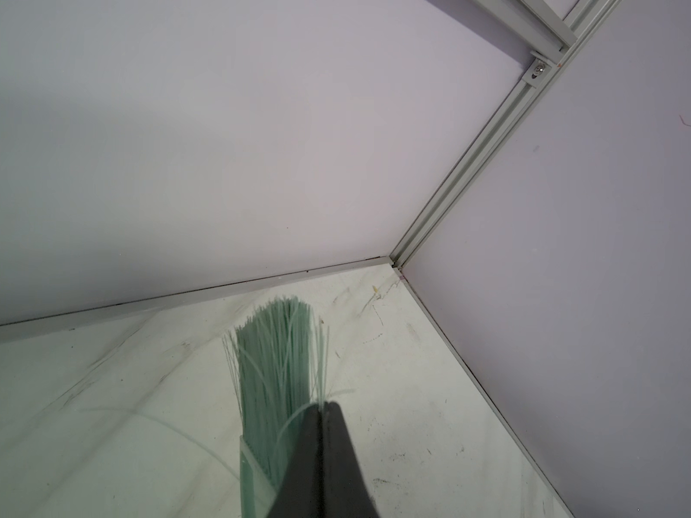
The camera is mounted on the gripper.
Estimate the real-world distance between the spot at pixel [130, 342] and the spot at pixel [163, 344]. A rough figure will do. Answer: The real-world distance between the spot at pixel [130, 342] and the spot at pixel [163, 344] is approximately 3 cm.
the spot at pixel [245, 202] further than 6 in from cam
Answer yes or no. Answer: Yes.
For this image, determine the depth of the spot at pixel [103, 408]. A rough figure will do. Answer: Seen from the camera, the spot at pixel [103, 408] lies at a depth of 26 cm.
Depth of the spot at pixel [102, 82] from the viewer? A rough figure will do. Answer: The distance from the camera to the spot at pixel [102, 82] is 19 cm.
